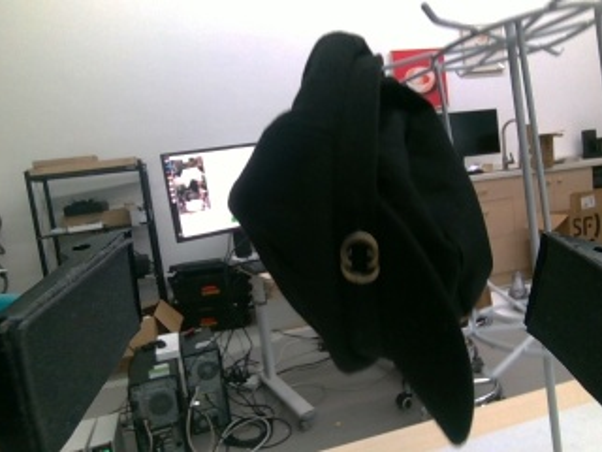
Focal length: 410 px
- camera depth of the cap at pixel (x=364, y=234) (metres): 0.19
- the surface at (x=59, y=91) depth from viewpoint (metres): 2.83
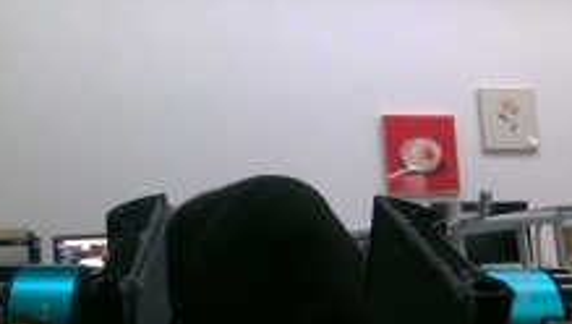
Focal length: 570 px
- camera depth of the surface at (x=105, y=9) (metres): 3.32
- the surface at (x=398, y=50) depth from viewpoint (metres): 3.82
